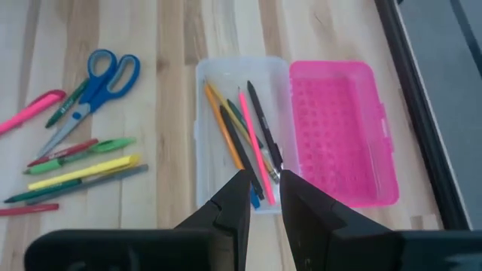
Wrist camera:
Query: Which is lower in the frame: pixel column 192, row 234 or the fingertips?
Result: pixel column 192, row 234
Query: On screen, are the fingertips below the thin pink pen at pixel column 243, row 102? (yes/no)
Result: yes
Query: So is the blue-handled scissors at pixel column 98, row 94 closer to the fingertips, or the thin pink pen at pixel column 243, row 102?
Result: thin pink pen
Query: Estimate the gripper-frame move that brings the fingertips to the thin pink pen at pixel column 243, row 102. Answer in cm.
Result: left by 0.8, down by 2.3, forward by 26.0
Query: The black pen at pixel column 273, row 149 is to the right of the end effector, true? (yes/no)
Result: yes
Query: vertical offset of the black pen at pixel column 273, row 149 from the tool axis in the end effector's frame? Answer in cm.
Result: down by 8.1
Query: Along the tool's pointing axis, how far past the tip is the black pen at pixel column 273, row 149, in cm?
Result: 22.0
